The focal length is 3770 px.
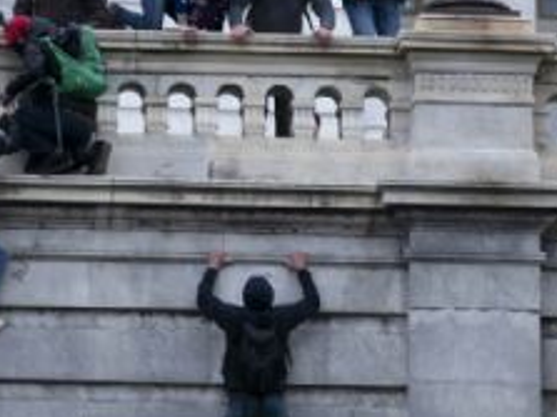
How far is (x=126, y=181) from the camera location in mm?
25569

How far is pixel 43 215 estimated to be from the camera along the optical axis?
25.6m

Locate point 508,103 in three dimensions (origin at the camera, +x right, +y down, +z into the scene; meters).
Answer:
(1.59, -0.73, 26.11)

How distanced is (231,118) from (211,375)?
221cm

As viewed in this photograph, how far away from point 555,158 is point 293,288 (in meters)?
2.16

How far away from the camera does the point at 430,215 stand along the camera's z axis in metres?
25.7

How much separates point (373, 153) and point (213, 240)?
4.47ft

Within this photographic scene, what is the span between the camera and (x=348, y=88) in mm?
26286

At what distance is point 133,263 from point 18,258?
0.78 metres

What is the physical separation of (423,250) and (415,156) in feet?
2.28

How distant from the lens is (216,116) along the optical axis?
26.3 metres

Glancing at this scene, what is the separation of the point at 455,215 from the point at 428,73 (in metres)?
1.04

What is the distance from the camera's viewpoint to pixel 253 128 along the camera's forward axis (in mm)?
26358

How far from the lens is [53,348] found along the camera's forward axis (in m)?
25.3

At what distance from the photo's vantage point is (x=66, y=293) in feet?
83.6

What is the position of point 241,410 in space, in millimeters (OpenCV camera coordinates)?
(-247, 1335, 24839)

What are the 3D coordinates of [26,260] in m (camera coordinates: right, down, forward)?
(-1.71, 0.36, 25.51)

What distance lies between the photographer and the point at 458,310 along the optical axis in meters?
25.7
